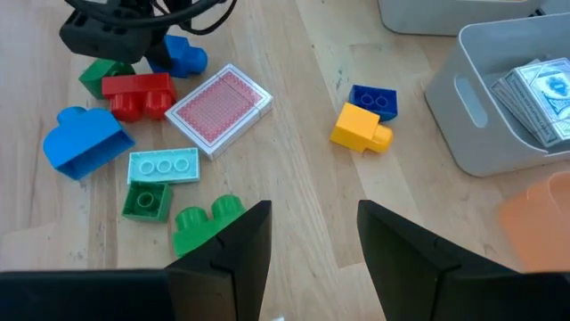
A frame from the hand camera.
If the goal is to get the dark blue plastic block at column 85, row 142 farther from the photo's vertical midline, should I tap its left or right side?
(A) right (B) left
(A) right
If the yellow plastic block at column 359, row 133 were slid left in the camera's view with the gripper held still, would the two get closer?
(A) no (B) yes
(B) yes
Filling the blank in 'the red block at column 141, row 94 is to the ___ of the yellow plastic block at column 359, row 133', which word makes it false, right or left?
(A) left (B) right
(B) right
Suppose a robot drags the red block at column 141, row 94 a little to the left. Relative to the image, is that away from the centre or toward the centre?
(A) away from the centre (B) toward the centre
(A) away from the centre
